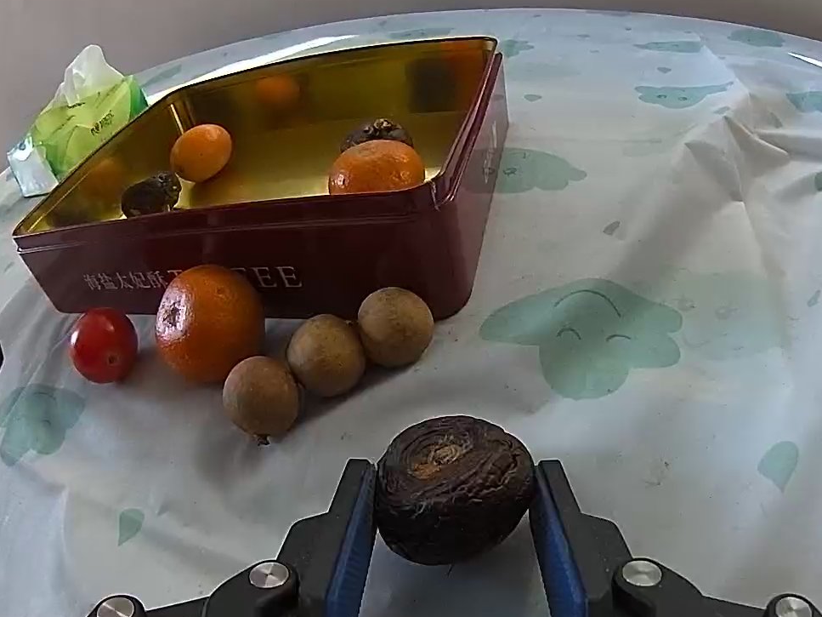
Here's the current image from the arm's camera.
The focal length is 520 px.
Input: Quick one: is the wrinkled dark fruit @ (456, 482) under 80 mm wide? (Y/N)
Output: Y
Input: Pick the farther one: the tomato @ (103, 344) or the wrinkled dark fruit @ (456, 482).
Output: tomato
